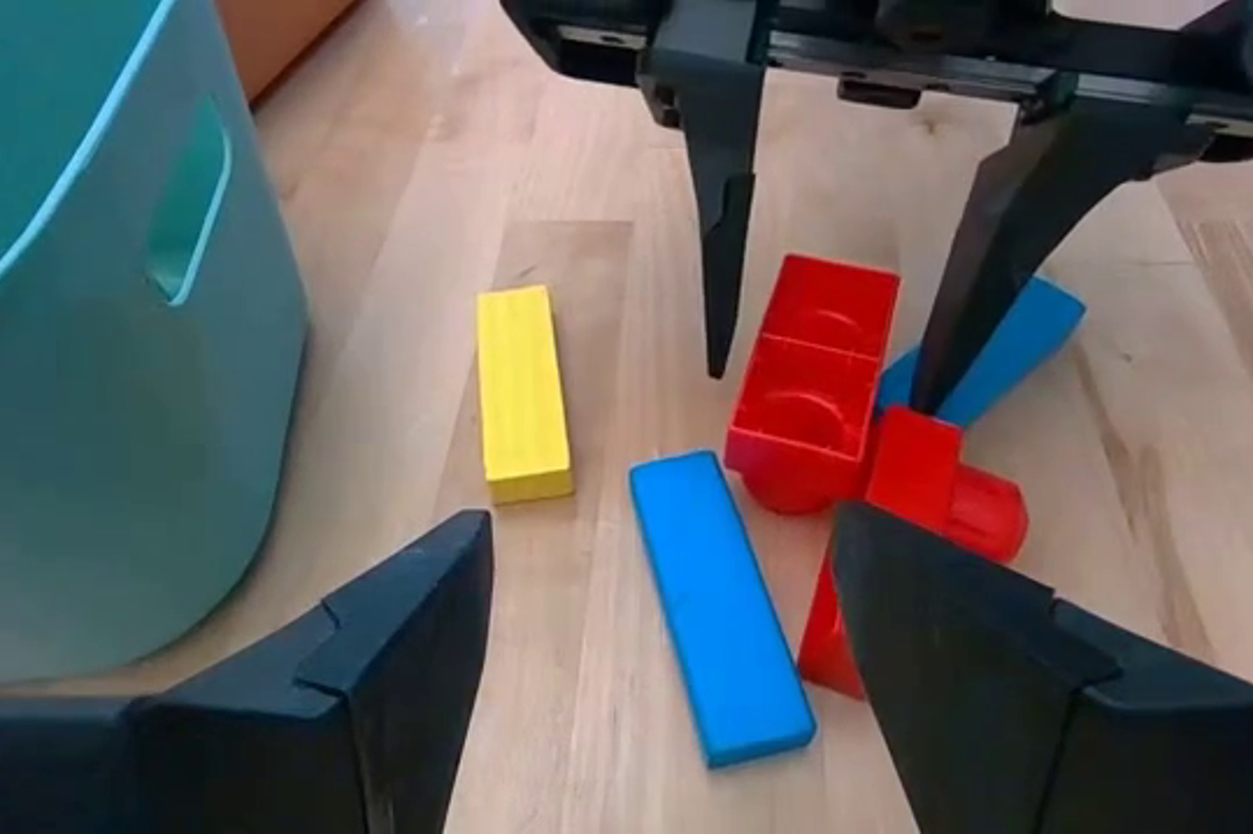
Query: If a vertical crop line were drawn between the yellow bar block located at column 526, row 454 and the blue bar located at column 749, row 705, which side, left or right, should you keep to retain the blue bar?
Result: Right.
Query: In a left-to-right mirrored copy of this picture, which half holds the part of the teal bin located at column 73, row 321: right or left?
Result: Right.
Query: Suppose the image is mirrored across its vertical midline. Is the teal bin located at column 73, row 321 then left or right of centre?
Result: Right.
